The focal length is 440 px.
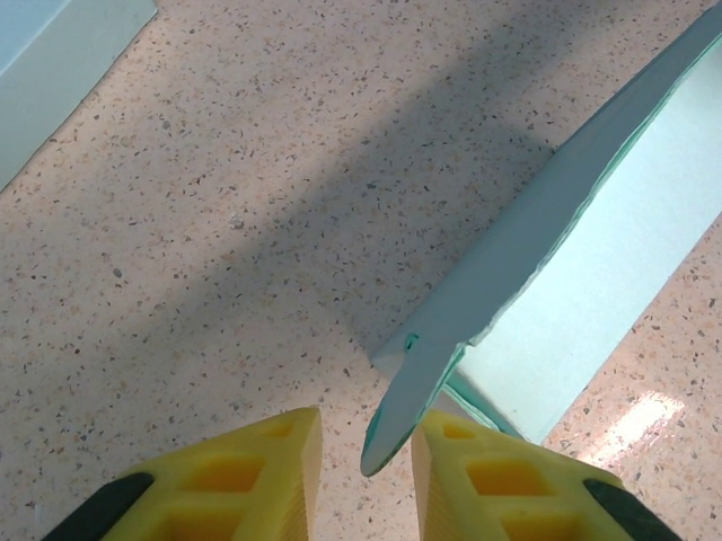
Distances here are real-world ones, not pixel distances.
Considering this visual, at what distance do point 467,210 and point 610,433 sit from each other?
128 millimetres

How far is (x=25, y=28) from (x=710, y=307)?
360 mm

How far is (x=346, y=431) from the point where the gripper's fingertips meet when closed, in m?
0.12

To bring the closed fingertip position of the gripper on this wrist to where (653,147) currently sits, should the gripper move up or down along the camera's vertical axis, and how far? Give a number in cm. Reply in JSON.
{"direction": "up", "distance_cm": 7.0}

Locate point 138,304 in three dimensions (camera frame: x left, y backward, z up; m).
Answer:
(0.110, -0.215, -0.017)

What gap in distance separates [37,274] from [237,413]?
0.12 m

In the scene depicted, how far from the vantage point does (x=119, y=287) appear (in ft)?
0.71

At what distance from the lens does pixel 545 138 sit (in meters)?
0.24

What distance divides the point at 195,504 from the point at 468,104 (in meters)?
0.24

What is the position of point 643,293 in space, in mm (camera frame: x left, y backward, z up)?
(-77, -118, -6)

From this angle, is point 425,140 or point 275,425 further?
point 425,140

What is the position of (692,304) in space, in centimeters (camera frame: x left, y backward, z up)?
(-16.9, -22.1, -1.8)

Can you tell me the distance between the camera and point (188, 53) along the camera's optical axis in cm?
25.2

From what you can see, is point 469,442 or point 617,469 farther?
point 617,469

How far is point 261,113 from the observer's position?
24.3 cm

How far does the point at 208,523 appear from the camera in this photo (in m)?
0.06

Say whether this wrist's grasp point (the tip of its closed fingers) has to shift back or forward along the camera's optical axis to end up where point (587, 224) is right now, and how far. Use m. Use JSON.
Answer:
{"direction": "forward", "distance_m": 0.027}

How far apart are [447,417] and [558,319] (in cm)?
4.9

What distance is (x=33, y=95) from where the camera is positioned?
215mm

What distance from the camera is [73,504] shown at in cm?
19.2

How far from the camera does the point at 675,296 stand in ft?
0.73

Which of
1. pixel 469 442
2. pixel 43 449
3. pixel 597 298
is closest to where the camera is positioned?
pixel 469 442

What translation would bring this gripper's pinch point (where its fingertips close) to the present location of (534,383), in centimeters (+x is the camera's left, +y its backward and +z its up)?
(-4.3, -1.8, 0.5)

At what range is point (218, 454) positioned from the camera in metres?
0.07

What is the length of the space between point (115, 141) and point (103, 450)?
0.517ft

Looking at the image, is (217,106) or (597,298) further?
(217,106)

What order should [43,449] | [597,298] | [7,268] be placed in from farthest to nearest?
[7,268]
[43,449]
[597,298]
